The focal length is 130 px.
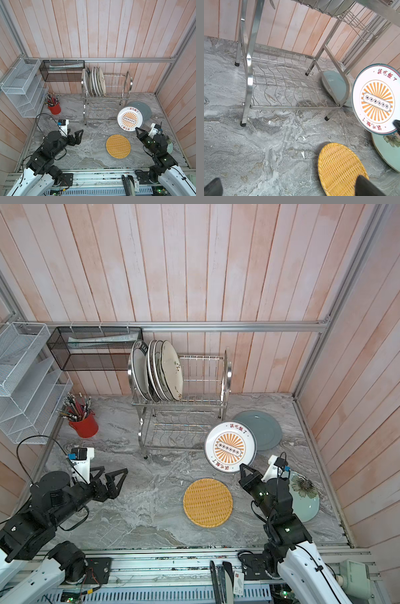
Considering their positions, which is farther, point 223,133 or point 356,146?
point 356,146

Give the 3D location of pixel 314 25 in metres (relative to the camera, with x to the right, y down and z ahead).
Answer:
(0.054, -0.332, 0.699)

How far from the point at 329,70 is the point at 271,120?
0.450 metres

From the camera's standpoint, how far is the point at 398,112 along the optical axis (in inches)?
15.71

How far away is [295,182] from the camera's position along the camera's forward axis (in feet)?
1.064

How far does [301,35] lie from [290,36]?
6.0cm

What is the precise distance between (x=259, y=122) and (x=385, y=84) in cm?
36.6

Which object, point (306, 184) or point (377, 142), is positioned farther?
point (377, 142)

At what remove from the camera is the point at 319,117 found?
1.680 ft

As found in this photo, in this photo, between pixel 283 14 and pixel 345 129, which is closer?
pixel 345 129

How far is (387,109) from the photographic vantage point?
395 millimetres

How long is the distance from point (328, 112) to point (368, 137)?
0.635ft

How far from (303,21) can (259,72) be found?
1.098 feet

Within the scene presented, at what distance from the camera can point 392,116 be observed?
394mm

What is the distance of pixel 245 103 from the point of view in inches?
11.43

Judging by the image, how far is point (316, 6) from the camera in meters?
0.252

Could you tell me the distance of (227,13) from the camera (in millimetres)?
497

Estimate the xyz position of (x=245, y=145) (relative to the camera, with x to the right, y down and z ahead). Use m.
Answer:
(-0.143, 0.112, 0.317)

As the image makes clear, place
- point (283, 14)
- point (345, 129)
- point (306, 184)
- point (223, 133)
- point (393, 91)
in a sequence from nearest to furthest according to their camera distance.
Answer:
point (223, 133), point (306, 184), point (393, 91), point (345, 129), point (283, 14)

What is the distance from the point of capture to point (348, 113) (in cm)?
61.5

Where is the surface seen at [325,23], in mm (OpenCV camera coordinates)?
(110, -350, 719)

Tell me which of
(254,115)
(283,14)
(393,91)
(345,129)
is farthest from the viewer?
(283,14)

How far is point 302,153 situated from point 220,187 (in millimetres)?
322
